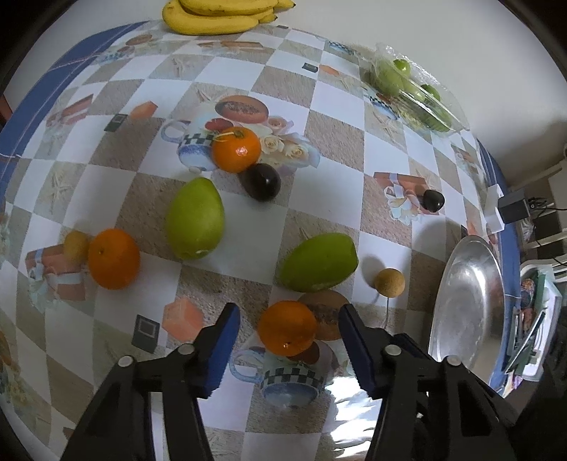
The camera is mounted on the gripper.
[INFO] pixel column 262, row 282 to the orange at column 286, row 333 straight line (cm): 4
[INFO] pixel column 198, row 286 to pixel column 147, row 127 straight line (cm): 16
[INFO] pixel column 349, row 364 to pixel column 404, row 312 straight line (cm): 7
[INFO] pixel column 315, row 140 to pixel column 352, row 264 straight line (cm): 13
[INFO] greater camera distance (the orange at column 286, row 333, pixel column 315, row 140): pixel column 315, row 140
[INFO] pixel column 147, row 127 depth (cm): 15
